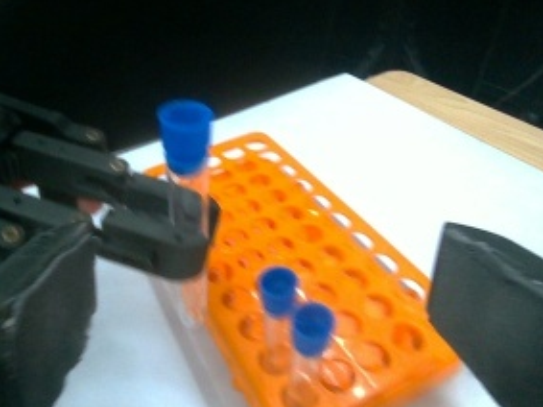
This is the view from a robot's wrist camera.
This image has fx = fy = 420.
how wide the blue cap at <311, 329> is? Roughly is fine.
Answer: 14 mm.
Measure longest side of the blue cap at <311, 329>.
[A] 9 mm
[B] 19 mm
Answer: [B]
Can you see whether the orange rack or the blue cap at <311, 329> is farther from the camera?
[A] the orange rack
[B] the blue cap
Answer: [A]
